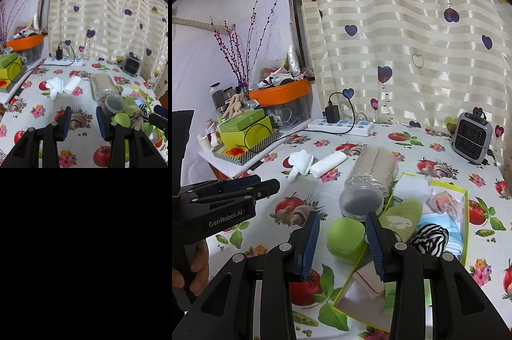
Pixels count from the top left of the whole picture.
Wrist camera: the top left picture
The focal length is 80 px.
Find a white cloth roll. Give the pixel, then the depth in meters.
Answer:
(72,84), 0.320 meters

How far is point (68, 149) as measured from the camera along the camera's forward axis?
5.96 inches

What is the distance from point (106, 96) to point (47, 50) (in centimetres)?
58.0

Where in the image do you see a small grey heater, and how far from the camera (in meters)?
(132, 66), 0.460 meters

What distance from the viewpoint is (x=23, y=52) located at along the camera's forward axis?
0.41m

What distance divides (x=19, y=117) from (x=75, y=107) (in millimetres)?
210

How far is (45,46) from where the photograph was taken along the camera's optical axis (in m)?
0.54

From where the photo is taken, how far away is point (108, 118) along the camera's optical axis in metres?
0.09

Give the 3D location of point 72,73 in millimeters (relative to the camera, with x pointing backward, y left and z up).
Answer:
(-416, 62, 54)

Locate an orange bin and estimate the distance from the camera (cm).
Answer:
(25,42), 33.6 cm

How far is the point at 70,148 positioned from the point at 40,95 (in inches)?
8.71

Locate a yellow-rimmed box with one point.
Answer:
(147, 104)

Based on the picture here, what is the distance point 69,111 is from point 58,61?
1.422 feet

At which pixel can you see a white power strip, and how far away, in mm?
[63, 61], 476 mm

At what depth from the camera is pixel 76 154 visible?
0.14 meters

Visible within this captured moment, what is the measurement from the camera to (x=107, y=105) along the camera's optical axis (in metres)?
0.21

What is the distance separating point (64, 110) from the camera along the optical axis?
24.6cm

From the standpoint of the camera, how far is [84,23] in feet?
1.38

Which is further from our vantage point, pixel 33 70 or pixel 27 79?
pixel 33 70

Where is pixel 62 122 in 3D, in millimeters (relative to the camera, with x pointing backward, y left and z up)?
(-79, 24, -42)

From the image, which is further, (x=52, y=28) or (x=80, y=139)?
(x=52, y=28)

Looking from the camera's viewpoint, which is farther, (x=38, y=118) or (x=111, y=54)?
(x=111, y=54)
